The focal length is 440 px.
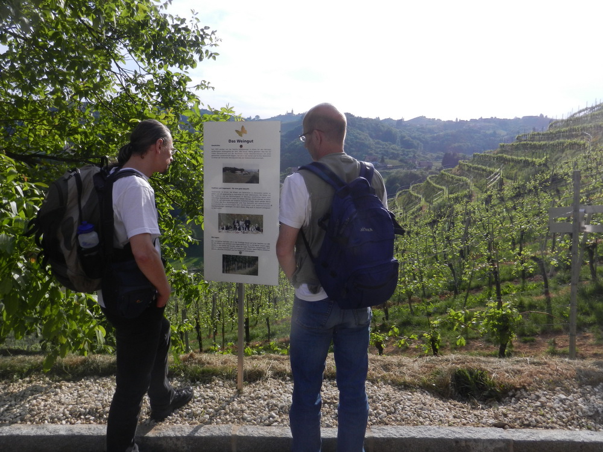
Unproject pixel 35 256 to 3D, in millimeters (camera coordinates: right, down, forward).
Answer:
(-1627, 187, 2709)

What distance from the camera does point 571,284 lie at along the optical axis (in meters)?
4.92

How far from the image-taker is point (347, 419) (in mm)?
2291

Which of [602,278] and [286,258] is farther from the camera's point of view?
[602,278]

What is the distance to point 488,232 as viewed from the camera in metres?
12.4

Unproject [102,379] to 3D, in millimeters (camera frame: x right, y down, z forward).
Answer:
(-1677, 1297, 3723)

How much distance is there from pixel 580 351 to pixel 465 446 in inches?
230

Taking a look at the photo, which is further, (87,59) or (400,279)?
(400,279)

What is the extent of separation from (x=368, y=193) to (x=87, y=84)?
12.8 feet

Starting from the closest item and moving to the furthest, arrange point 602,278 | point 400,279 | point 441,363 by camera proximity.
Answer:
1. point 441,363
2. point 602,278
3. point 400,279

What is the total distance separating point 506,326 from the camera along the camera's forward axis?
629 centimetres

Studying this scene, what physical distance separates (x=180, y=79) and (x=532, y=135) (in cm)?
3915

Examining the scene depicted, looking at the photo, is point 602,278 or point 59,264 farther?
point 602,278

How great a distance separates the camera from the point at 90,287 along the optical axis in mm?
2318

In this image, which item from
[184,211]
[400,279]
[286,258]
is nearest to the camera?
[286,258]

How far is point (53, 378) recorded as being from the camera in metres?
3.74

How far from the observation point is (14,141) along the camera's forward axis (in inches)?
214

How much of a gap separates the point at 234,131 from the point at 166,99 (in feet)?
9.13

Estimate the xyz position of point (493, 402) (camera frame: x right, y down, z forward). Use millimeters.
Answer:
(1441, 1328, 3318)

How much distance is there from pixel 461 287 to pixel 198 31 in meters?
11.3

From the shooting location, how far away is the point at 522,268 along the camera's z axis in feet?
34.6

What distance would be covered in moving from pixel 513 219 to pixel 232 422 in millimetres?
14088

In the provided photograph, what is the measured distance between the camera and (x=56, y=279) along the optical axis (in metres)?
2.39
